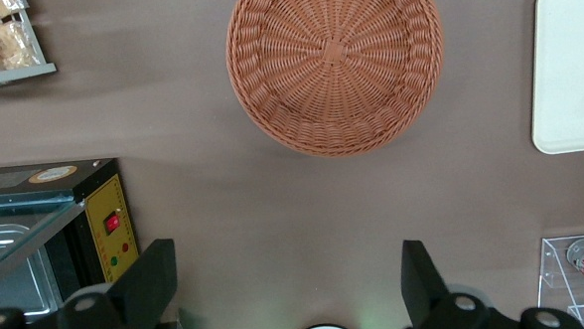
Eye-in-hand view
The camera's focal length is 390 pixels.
Operator: Does reaching the basket at 335,46 mean moving the hand left or right?
Robot: Right
Operator: Check the wrist cam and decide if the hand goes up or down to aim at the basket at 335,46.
Robot: Up
Operator: What is the forward (approach-axis) distance from the jaw tips to the basket at 335,46?
Robot: About 417 mm
